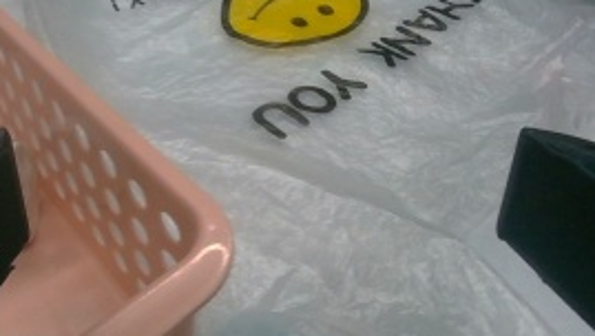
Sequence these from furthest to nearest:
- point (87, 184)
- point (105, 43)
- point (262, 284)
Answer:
point (105, 43)
point (262, 284)
point (87, 184)

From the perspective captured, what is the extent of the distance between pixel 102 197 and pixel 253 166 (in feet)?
0.321

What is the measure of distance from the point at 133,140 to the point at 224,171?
0.111 meters

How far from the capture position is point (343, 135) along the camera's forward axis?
0.862 ft

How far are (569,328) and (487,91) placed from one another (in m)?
0.155

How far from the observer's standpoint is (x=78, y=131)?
0.140 metres

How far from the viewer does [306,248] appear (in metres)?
0.207

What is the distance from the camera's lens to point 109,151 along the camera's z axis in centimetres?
12.9

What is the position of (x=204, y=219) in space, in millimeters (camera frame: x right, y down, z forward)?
(-21, 12, 107)

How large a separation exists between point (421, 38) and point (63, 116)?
0.265 m

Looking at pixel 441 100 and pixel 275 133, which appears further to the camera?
pixel 441 100

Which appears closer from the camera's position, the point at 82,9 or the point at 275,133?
the point at 275,133

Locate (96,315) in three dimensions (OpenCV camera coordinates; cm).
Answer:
(-7.5, 5.5, 16.9)

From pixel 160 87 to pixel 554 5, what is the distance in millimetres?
322

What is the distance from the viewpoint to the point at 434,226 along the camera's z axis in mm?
227

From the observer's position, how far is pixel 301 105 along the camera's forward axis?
0.905 feet

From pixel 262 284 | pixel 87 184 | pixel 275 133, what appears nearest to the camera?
pixel 87 184

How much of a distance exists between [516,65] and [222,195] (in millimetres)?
227

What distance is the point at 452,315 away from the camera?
0.195 m

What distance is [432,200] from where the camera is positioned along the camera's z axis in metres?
0.239

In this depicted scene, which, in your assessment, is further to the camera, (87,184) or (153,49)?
(153,49)

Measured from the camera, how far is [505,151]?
272 millimetres

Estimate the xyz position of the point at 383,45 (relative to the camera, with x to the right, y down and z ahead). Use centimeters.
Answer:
(5.6, -8.2, 33.2)
